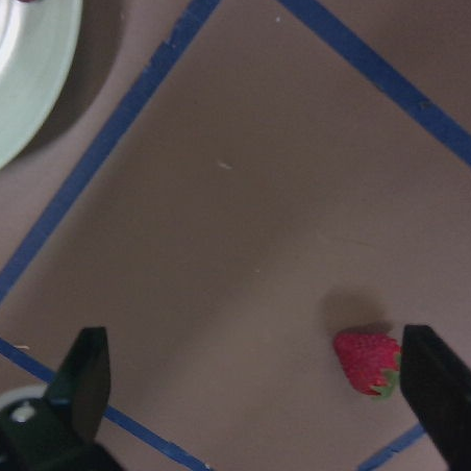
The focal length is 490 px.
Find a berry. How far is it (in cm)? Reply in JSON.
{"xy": [367, 361], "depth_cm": 23.4}
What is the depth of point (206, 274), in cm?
24.8
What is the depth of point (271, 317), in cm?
25.5
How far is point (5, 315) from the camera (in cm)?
26.7
